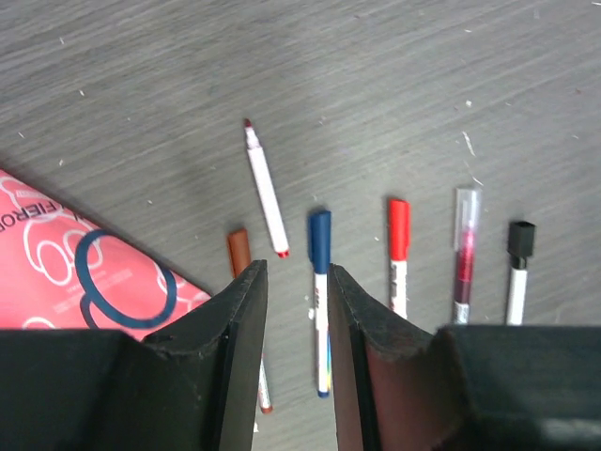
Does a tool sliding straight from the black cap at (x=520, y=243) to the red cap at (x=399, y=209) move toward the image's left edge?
Yes.
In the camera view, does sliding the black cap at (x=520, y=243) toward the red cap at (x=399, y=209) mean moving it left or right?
Left.
